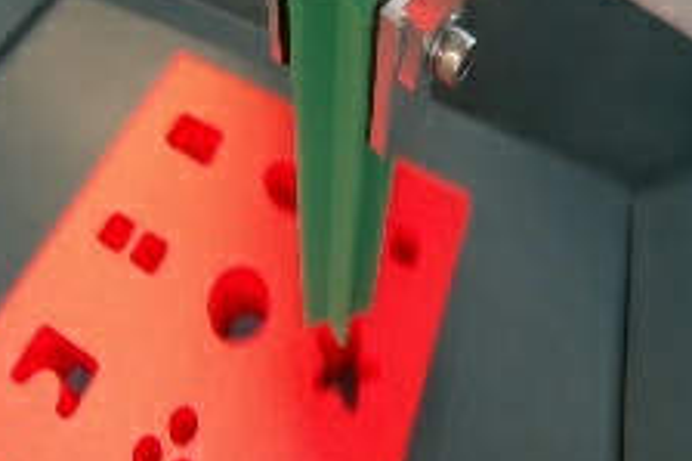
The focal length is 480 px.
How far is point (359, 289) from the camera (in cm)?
19.8
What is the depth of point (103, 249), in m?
0.294
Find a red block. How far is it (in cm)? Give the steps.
Position in the image: (152, 382)
Endpoints: (37, 256), (405, 440)
Apparent size = √((405 − 37)² + (440 − 256)²) = 411 px
Actual size ≈ 22.9 cm
Distance from the camera = focal length × actual size / apparent size = 480 × 22.9 / 411 = 26.7 cm
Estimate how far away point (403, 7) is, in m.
0.109
